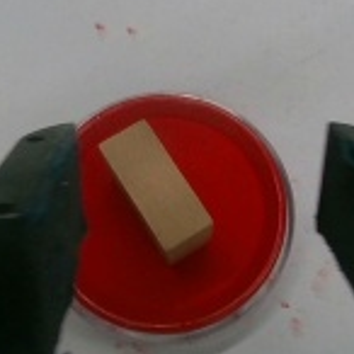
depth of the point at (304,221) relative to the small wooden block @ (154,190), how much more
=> 36 mm
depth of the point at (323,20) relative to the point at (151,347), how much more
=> 39 mm
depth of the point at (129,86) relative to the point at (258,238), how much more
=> 33 mm
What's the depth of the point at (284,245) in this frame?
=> 159 mm
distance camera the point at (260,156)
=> 167 mm
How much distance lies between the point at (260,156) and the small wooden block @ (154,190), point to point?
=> 44 mm
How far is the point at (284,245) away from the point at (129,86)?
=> 80 mm
